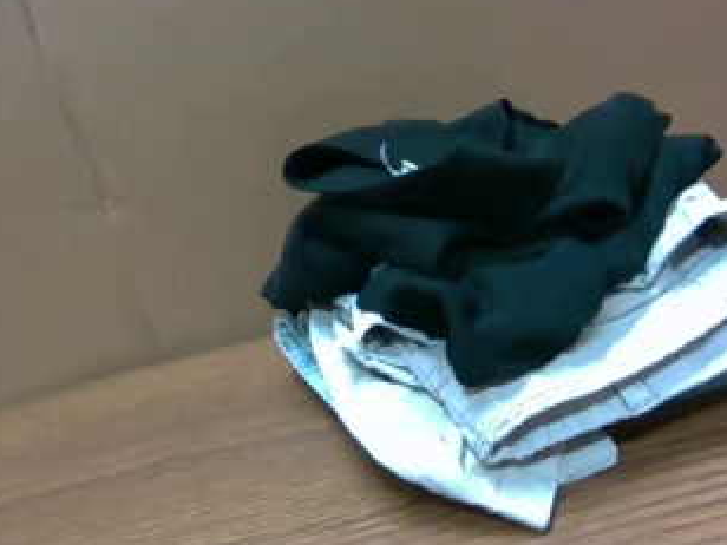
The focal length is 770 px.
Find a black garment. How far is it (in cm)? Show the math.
Location: (513, 225)
Endpoints: (282, 255), (656, 233)
Size in the image = √((656 - 282)² + (255 - 233)²) = 375 px
Real size ≈ 20.6 cm
Distance = focal length · real size / size in the image = 770 · 20.6 / 375 = 42.3 cm
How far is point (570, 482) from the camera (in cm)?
37.9
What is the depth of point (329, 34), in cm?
54.1
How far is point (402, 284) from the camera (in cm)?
37.7
